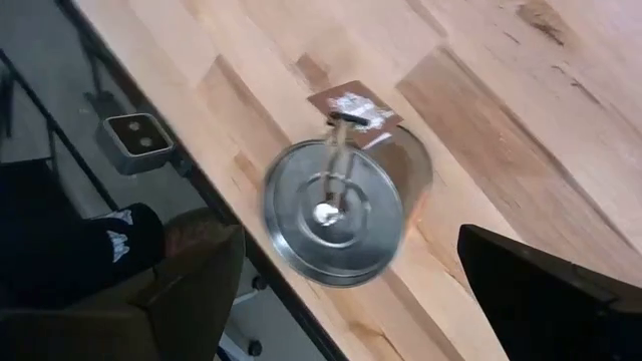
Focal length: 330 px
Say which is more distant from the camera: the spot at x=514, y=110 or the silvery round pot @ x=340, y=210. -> The spot at x=514, y=110
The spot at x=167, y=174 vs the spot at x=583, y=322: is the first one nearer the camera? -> Nope
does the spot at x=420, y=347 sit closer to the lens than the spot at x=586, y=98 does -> Nope
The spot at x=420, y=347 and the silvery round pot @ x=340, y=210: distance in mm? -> 169 millimeters
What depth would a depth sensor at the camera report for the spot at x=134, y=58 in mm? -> 314 millimeters
